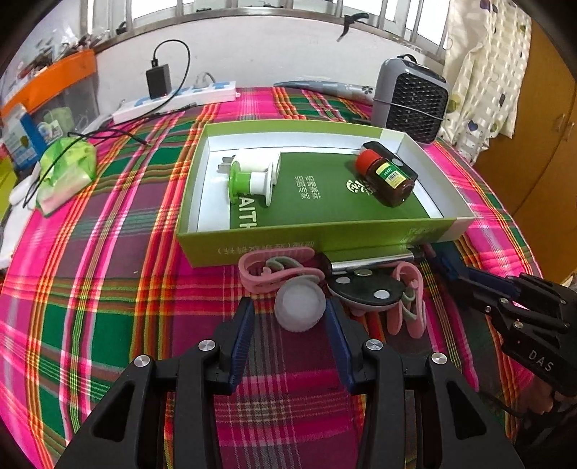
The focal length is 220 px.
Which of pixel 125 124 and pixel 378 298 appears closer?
pixel 378 298

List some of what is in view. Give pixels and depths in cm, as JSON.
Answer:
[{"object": "pink clip", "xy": [273, 269], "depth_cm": 13.3}, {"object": "black case", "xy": [382, 149], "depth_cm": 20.7}, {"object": "green-and-white spool", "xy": [252, 180], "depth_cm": 15.5}, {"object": "red cap", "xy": [367, 161], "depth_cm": 18.6}, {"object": "open green box", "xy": [432, 232], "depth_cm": 15.2}, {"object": "white round cap", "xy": [300, 308], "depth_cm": 11.3}]

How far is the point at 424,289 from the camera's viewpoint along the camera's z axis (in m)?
0.14

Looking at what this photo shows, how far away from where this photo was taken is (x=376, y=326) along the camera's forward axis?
4.92 inches

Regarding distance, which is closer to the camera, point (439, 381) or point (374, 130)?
point (439, 381)

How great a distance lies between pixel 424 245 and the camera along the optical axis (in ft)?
0.55

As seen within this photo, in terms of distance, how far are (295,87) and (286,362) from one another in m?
0.51

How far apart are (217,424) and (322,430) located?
5.5 cm

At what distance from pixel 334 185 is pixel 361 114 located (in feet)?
0.86

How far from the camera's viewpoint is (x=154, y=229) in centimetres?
15.3

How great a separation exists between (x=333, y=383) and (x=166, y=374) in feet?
0.28

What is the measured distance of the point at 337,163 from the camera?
8.60 inches

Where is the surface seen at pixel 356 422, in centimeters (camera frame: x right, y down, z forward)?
(3.8, 9.8, 8.9)

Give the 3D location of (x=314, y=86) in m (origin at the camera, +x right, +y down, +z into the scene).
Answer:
(0.057, -0.341, 0.385)

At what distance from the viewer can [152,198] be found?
0.567 ft

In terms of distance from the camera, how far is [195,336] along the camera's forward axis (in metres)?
0.11

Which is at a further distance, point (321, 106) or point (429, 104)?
point (321, 106)

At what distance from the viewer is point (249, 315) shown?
0.342 ft
